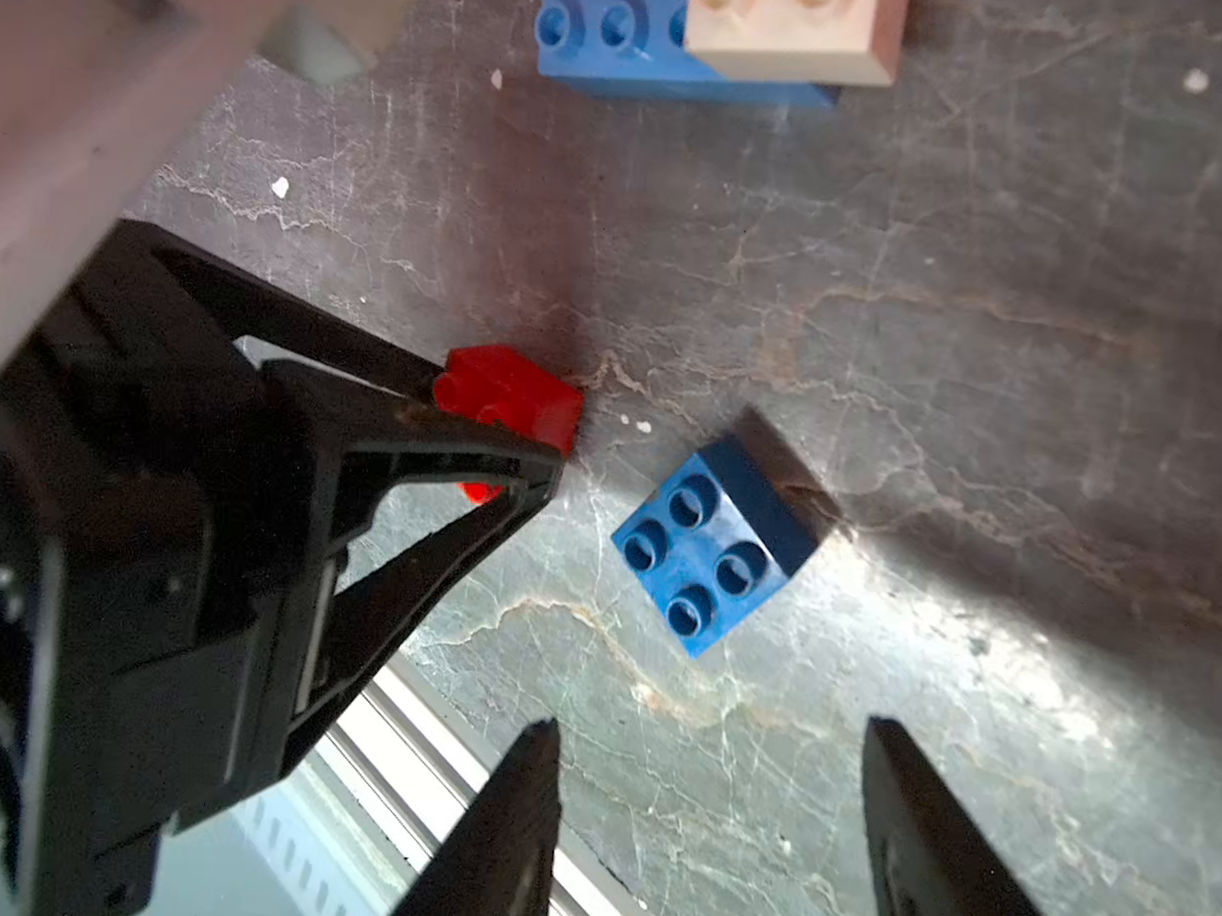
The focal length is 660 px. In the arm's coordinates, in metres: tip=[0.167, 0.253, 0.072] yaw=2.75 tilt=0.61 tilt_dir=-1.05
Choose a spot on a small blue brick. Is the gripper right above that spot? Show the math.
Small blue brick: pixel (716, 543)
Spot straight below the gripper: (838, 606)
Offset right in the image: about -0.020 m
Offset up in the image: about 0.015 m
Image right, in the arm's axes = (cos(yaw), sin(yaw)) = (cos(2.75), sin(2.75)) = (-0.924, 0.382)
Image up, in the arm's axes = (-sin(yaw), cos(yaw)) = (-0.382, -0.924)
Move = offset right * image right + offset up * image up = -0.020 * (-0.924, 0.382) + 0.015 * (-0.382, -0.924) = (0.013, -0.022) m
Target = tip + move = (0.167, 0.253) + (0.013, -0.022) = (0.180, 0.231) m
Length of the move = sqrt(0.013^2 + (-0.022)^2) = 0.026 m
Lined up (within 0.02 m)? 0.026 >= 0.02, so no
